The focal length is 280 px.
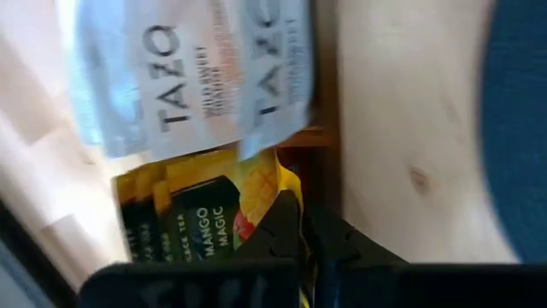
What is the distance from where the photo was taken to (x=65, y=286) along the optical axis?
0.225 meters

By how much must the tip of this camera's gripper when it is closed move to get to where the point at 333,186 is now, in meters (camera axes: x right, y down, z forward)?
(0.024, -0.001, 0.054)

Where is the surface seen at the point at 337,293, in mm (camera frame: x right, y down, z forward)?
(14, 30, 61)

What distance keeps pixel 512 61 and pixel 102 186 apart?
25.0 cm

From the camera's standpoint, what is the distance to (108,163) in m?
0.188

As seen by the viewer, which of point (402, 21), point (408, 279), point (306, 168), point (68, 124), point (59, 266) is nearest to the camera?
point (408, 279)

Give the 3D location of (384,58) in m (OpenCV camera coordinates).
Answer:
(0.055, -0.050, 0.140)

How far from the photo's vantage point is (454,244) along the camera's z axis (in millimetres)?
160

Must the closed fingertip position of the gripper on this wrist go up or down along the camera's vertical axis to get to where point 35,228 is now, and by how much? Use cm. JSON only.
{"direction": "down", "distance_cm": 3.7}

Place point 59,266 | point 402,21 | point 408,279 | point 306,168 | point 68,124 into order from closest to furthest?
point 408,279
point 402,21
point 306,168
point 68,124
point 59,266

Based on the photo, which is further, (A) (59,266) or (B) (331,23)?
(A) (59,266)

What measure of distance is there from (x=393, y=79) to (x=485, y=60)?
4.1 centimetres

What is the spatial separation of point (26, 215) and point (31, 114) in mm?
85

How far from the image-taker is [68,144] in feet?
0.620

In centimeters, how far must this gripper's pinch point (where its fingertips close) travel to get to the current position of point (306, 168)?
5.6

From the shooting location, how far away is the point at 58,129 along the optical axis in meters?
0.187

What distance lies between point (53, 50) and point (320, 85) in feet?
0.547

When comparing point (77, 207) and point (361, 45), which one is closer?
point (361, 45)

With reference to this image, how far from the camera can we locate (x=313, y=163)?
0.162 m

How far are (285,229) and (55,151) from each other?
198 mm

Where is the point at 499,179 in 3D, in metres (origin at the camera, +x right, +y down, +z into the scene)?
(0.118, 0.012, 0.144)

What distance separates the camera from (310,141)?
0.158 meters

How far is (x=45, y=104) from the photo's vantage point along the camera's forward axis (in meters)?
0.183

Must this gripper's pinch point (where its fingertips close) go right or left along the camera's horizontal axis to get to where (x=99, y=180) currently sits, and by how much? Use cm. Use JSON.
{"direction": "left", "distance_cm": 13.4}

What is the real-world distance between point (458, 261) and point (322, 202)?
8.8 cm

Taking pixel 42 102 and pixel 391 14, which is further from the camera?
pixel 42 102

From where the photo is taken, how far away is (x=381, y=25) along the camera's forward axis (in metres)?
0.136
